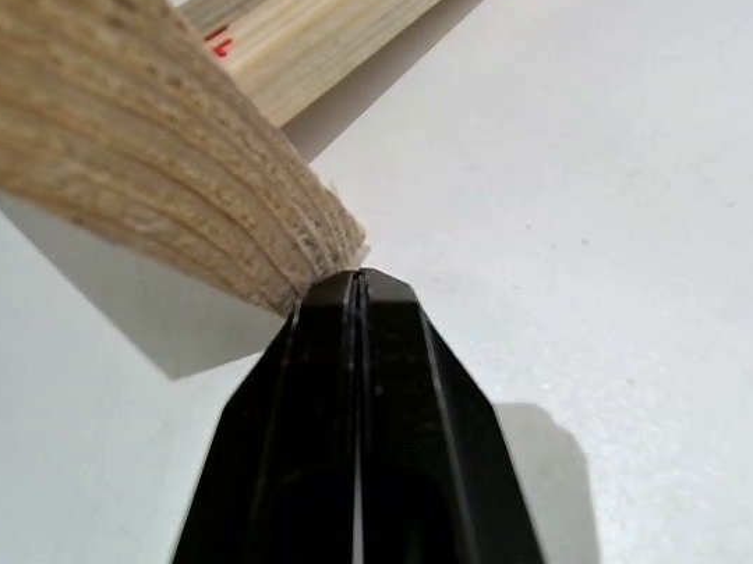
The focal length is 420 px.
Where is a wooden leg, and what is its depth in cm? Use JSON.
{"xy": [66, 87], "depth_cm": 5.8}
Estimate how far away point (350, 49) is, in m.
0.12
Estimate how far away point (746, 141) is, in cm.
9.6
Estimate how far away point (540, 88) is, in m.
0.12
